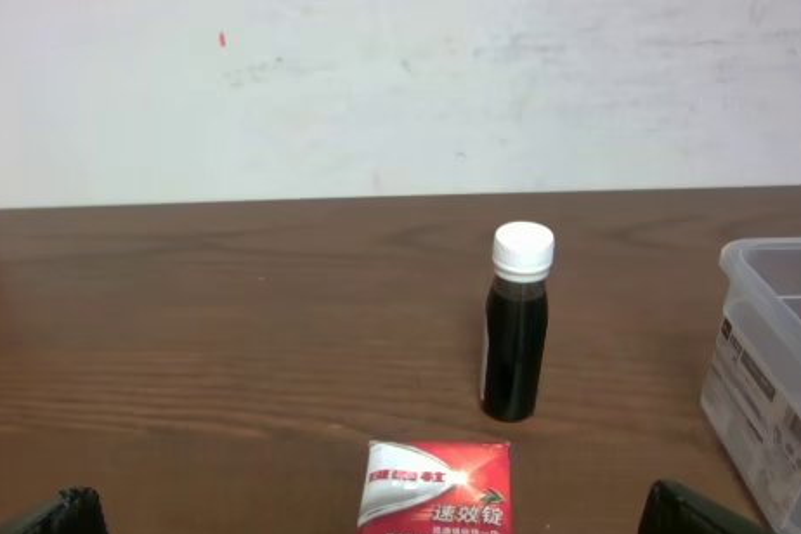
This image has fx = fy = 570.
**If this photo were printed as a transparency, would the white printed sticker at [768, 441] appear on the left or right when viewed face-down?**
left

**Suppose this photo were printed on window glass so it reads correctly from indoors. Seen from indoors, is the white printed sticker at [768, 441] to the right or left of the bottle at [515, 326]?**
right

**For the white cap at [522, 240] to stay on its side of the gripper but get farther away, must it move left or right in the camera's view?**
right

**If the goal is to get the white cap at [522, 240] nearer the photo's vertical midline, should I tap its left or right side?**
right

